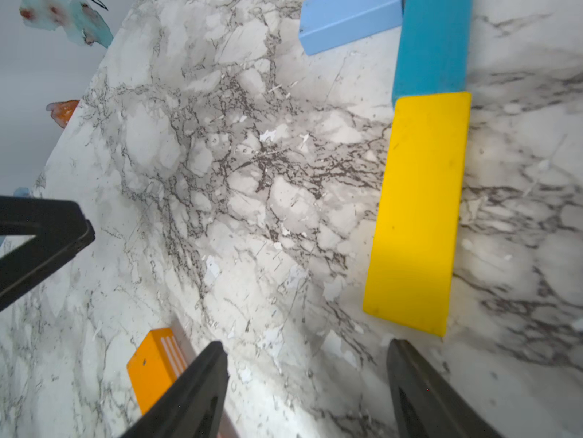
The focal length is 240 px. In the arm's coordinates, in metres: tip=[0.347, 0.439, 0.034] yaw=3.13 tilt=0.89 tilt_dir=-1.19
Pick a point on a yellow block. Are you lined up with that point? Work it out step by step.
Yellow block: at (410, 271)
Spot straight below the gripper: (322, 349)
Gap right in the picture ≈ 0.043 m
Gap up in the picture ≈ 0.029 m
Picture right, in the arm's axes = (cos(yaw), sin(yaw)) = (cos(3.13), sin(3.13)) = (-1.000, 0.012)
Picture up, in the arm's axes = (-sin(yaw), cos(yaw)) = (-0.012, -1.000)
Move = gap right × picture right + gap up × picture up = 0.043 × (-1.000, 0.012) + 0.029 × (-0.012, -1.000) = (-0.043, -0.028) m
New position = tip + move = (0.347, 0.439) + (-0.043, -0.028) = (0.304, 0.411) m
Length of the move = √((-0.043)² + (-0.028)²) = 0.051 m
Lined up (within 0.02 m)? 0.051 ≥ 0.02, so no
